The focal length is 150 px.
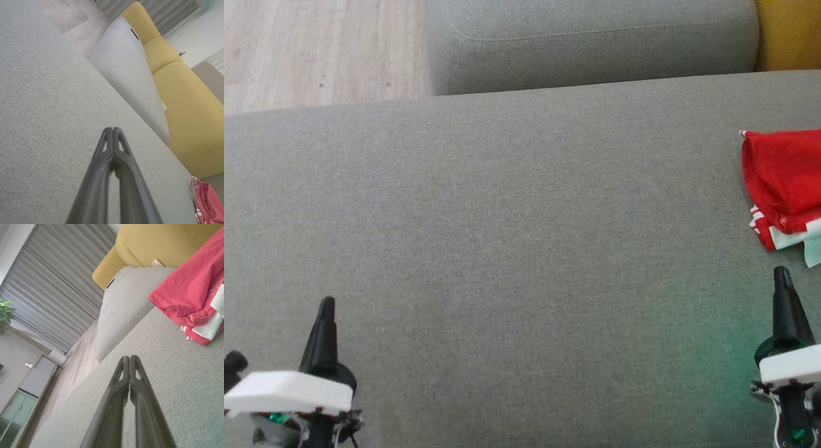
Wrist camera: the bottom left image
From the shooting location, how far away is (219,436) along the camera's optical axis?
11.7cm

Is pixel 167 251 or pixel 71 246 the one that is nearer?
pixel 167 251

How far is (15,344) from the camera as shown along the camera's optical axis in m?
3.393

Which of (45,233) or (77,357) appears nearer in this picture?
(77,357)

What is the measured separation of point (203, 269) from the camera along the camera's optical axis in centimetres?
20.3

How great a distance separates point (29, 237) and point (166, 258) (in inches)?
142.47

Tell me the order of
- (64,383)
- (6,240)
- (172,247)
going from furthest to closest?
(6,240)
(64,383)
(172,247)

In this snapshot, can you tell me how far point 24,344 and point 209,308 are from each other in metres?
3.943

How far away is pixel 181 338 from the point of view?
0.750 feet

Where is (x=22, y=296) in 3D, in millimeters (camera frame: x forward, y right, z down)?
(3814, -2053, -893)

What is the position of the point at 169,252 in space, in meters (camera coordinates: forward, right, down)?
(0.654, 0.244, -0.355)

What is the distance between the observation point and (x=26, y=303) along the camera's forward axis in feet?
12.696

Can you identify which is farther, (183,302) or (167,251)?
(167,251)

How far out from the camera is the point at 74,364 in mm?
2682

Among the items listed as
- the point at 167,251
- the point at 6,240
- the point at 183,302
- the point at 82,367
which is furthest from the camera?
the point at 6,240

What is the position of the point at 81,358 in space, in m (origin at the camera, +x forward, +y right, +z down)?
(2.499, -0.486, 0.365)

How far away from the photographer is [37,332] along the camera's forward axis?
415.7 centimetres

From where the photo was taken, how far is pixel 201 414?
0.455 ft

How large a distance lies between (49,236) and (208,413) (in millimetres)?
4057

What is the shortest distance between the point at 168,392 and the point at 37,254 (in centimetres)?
407.1

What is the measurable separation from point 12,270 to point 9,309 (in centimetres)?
98.7

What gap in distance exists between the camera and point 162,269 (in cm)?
70.9

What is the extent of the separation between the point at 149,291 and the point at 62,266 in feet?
11.227
